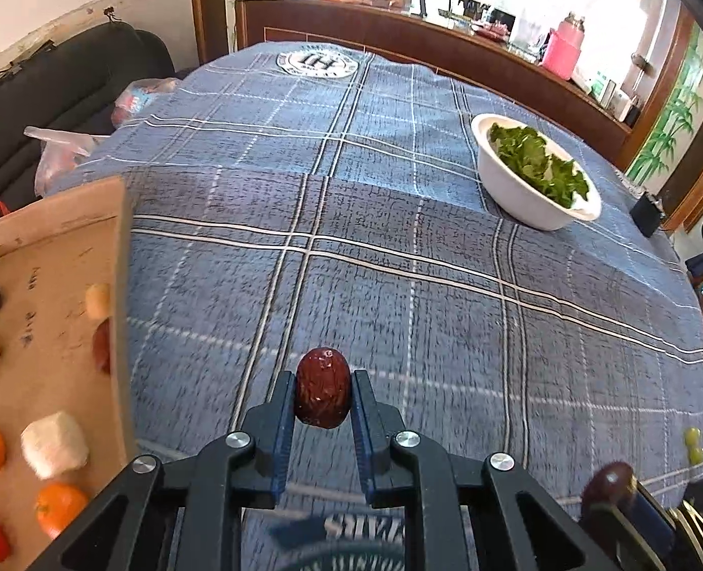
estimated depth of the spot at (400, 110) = 34.6 cm
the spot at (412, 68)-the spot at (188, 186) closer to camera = the spot at (188, 186)
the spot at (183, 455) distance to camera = 12.6 cm
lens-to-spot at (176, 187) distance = 21.3 cm
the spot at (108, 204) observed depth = 18.3 cm
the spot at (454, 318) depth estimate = 19.4 cm
